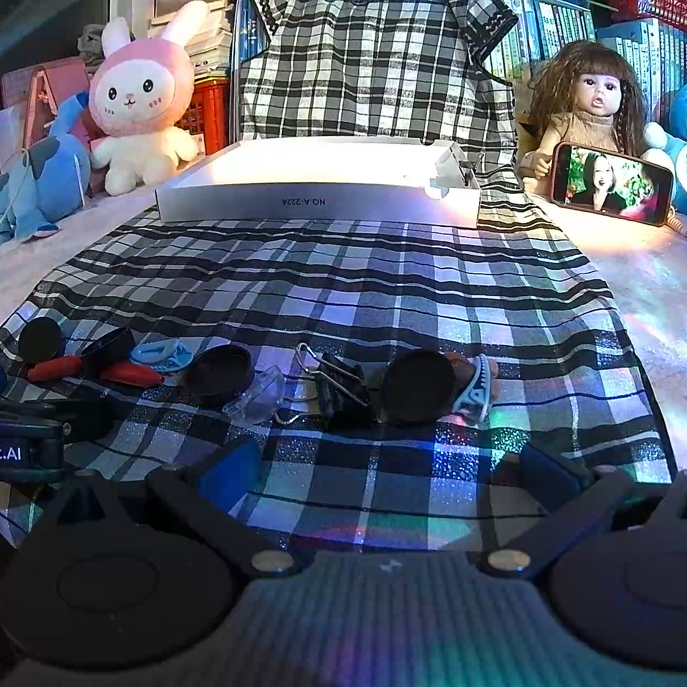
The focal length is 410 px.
I'm curious how wide the black disc located at <419, 379> is. Measure in metres. Number only.
=> 0.031
Could you estimate how far the black disc located at <419, 379> is from the camera (metres)? Number only.
=> 0.169
closest to cam between the shallow white box located at <216, 195> and the phone located at <607, 183>?
=> shallow white box
